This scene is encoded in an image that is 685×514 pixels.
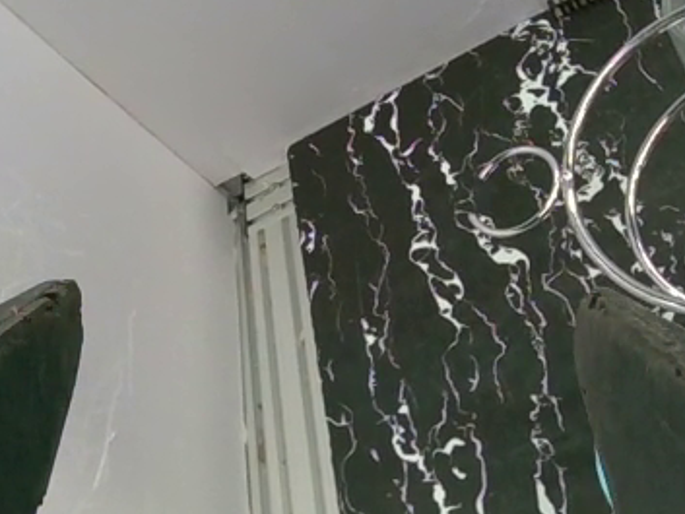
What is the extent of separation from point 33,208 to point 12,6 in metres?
0.194

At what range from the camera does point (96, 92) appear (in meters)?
0.765

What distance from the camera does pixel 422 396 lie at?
2.076 ft

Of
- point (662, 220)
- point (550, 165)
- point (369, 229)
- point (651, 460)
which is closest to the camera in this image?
point (651, 460)

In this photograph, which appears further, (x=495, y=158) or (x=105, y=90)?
(x=105, y=90)

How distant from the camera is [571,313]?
0.601 m

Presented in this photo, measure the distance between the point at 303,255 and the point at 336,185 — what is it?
0.075 m

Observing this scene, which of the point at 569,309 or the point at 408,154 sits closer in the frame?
the point at 569,309

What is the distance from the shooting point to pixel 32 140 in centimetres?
64.9

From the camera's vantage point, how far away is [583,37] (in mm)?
718

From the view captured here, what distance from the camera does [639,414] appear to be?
0.122 meters

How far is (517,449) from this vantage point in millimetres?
576

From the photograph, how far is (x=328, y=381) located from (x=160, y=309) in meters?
0.159

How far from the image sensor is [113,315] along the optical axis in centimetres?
65.5

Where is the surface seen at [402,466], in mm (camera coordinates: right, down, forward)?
(43, 149, 613)

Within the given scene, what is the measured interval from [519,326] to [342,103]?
0.314 meters

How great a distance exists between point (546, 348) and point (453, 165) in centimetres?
19.6

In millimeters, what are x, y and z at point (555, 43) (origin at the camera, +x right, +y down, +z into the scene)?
(189, -189, 731)

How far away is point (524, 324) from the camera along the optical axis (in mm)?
617

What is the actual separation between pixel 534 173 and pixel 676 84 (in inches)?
5.05

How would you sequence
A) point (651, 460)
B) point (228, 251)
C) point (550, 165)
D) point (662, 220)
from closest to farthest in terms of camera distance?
point (651, 460) → point (662, 220) → point (550, 165) → point (228, 251)

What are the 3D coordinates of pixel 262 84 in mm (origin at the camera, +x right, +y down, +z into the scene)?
(-76, -166, 792)

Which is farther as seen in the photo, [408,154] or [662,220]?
[408,154]
